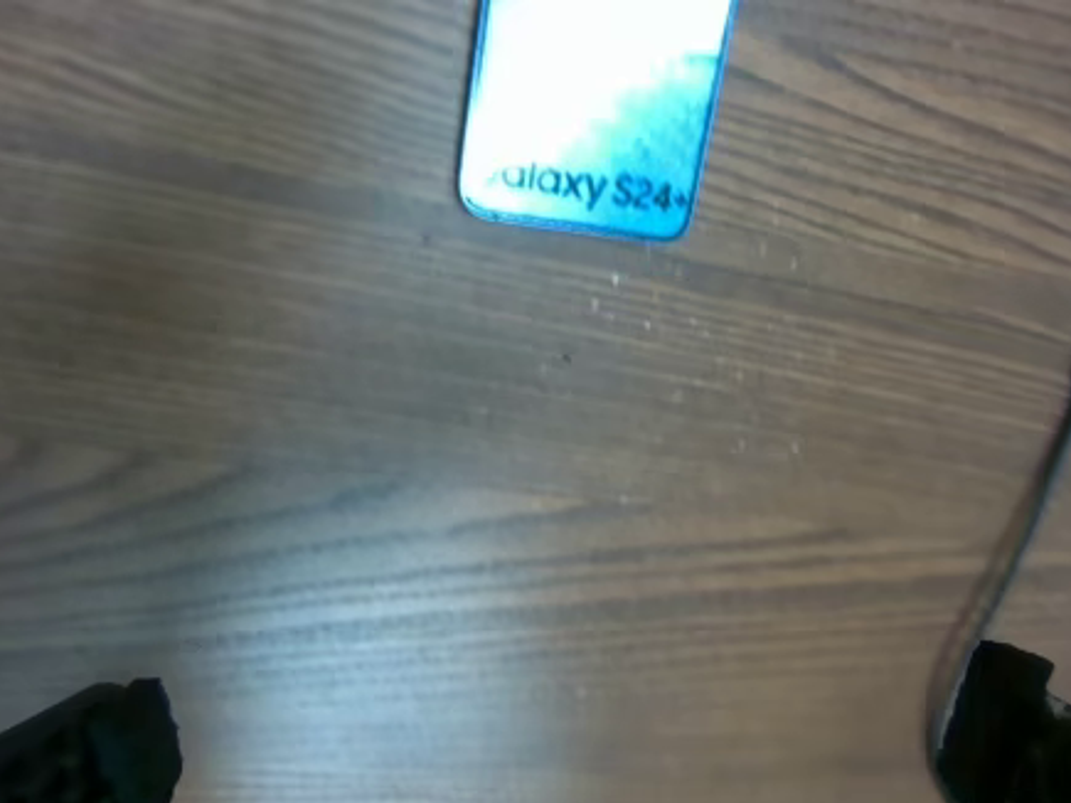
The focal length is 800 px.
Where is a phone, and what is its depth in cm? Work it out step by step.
Location: (599, 70)
Edges: (471, 92), (711, 124)
Size in pixels = √((711 − 471)² + (124 − 92)²) = 242 px
Physical size ≈ 7.4 cm
Depth = focal length × physical size ÷ size in pixels = 800 × 7.4 ÷ 242 = 24.5 cm
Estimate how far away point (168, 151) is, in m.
0.224
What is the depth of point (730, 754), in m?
0.344
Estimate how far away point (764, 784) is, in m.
0.354
